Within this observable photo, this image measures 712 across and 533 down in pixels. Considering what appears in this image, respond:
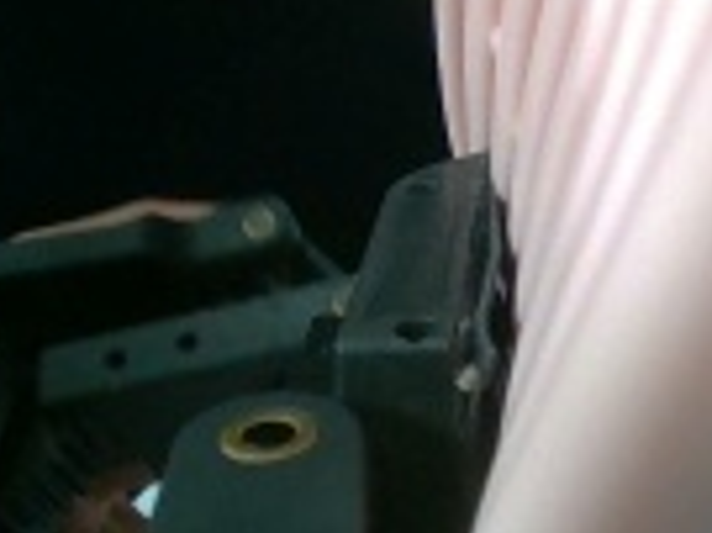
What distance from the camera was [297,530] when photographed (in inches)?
2.60

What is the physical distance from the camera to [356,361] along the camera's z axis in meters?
0.080

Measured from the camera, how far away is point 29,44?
99.9 centimetres

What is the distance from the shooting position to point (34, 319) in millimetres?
181

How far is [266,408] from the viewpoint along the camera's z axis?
3.04 inches

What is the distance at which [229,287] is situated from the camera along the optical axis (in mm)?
179

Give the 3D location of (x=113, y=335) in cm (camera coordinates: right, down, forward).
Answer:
(-3.4, 1.0, 17.2)

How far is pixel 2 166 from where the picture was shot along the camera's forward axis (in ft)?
3.378

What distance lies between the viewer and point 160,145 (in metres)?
1.058

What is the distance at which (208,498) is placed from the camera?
0.226ft
